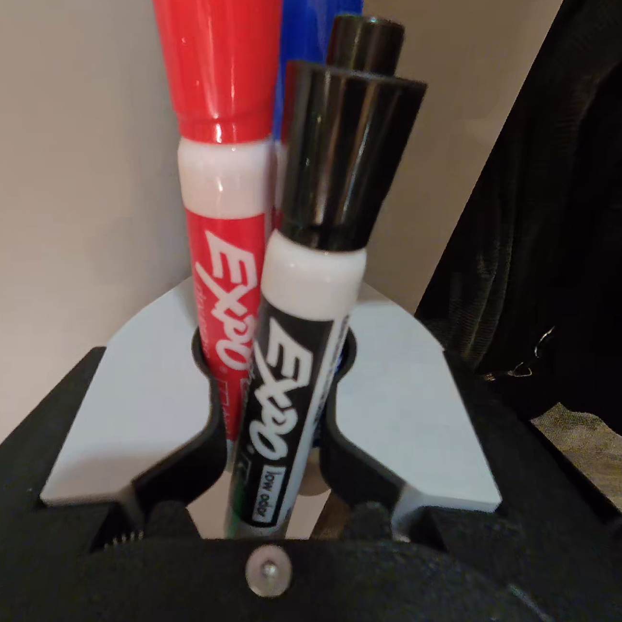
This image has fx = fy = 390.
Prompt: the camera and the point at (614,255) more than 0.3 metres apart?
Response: nope

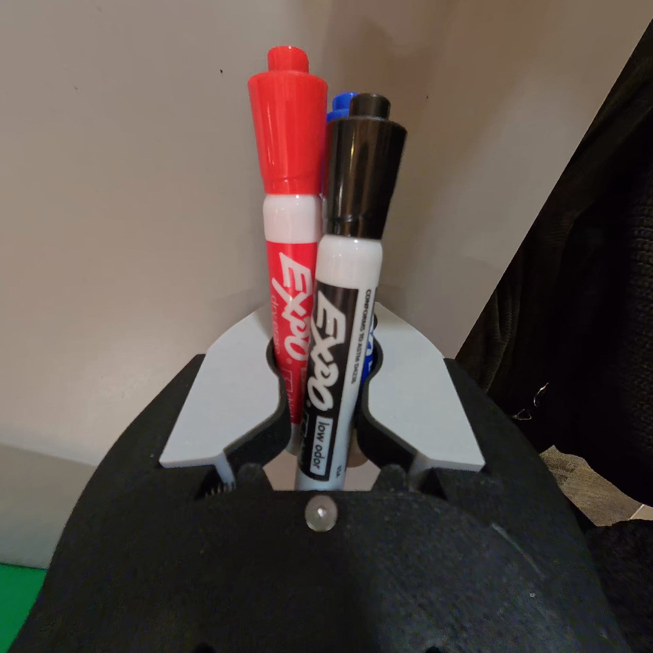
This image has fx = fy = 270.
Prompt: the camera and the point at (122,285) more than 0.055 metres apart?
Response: yep

